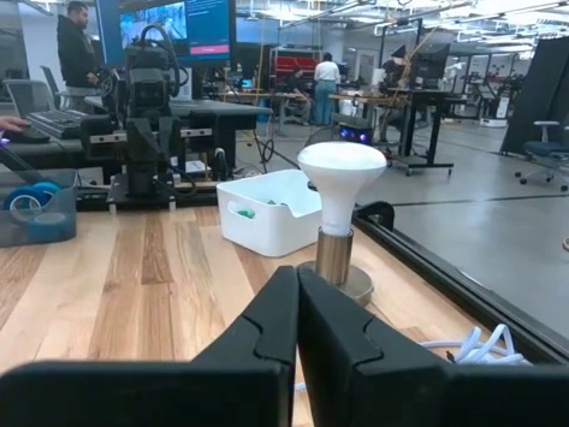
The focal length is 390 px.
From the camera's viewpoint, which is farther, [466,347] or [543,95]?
[543,95]

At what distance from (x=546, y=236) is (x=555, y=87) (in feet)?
8.49

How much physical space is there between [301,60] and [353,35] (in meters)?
0.81

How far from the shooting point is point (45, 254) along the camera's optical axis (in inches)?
20.54

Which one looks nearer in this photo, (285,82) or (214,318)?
(214,318)

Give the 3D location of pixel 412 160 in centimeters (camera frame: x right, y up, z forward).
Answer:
(153.7, 64.0, 485.4)

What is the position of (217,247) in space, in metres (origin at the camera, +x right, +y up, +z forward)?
(-0.101, -0.050, 0.578)

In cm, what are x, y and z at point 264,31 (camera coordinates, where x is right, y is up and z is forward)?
(-26.0, 225.6, 485.8)

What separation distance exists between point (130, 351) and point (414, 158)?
4.93 metres

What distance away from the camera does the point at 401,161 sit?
15.490ft

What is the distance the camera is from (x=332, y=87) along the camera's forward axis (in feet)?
16.09

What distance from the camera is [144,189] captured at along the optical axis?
71.6cm

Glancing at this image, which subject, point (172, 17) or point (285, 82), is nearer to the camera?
point (172, 17)

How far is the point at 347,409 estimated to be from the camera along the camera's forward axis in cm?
6.2

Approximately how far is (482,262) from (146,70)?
2.62 m

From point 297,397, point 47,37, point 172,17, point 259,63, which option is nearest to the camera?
point 297,397

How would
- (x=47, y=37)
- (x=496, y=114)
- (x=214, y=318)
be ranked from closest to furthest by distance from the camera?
(x=214, y=318) → (x=47, y=37) → (x=496, y=114)

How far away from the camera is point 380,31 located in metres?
5.12

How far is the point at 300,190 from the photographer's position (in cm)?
72.2

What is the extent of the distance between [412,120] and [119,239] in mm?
4463

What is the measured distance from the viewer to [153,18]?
1106 mm

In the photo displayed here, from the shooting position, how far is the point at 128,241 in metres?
0.58

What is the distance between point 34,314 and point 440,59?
15.551ft
